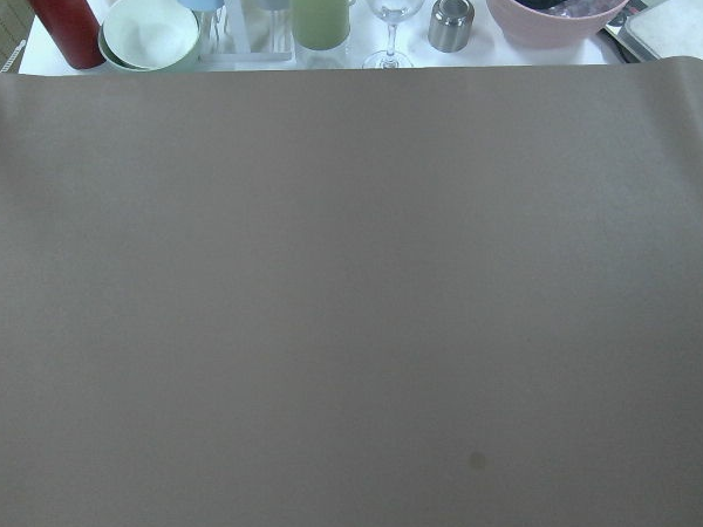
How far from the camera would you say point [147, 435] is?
Close to 0.463 m.

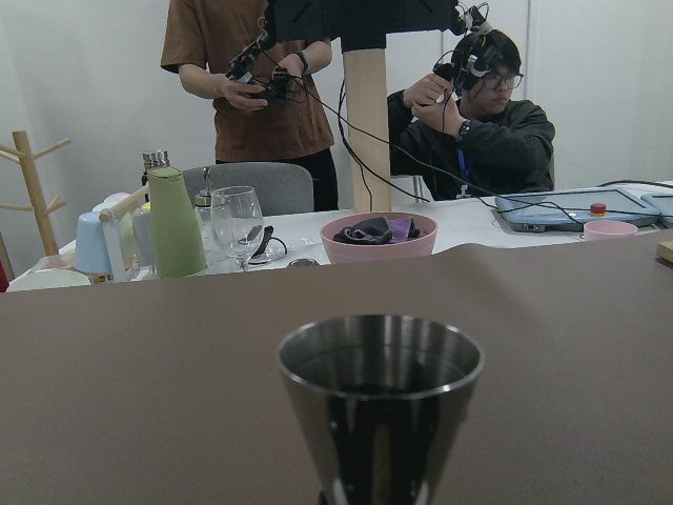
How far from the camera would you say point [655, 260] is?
Close to 0.581 m.

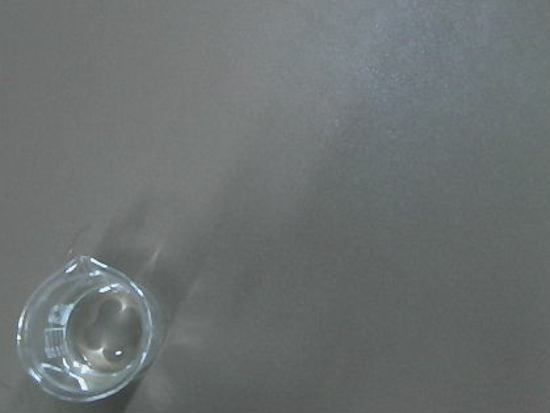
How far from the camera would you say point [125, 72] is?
Close to 0.307 m.

